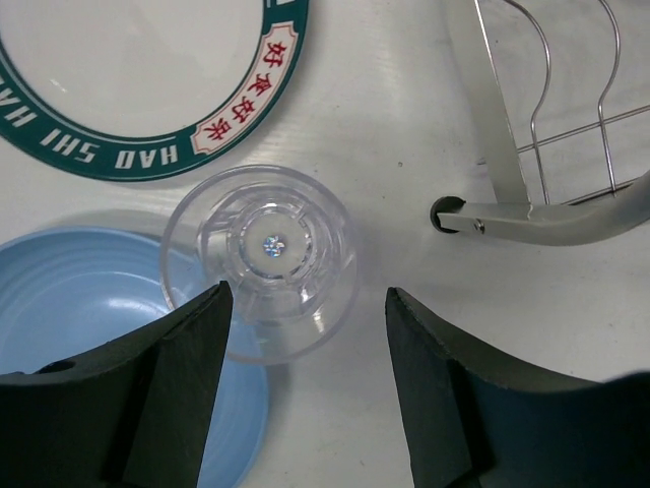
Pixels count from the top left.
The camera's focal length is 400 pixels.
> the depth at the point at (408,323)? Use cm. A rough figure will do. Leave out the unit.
11
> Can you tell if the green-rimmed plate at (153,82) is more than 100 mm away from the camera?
Yes.
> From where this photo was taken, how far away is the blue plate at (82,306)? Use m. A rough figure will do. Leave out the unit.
0.24
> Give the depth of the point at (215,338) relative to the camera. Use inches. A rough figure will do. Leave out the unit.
5
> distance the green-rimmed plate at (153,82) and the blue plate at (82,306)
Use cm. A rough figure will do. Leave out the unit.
14
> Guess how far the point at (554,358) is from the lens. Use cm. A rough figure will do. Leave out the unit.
27
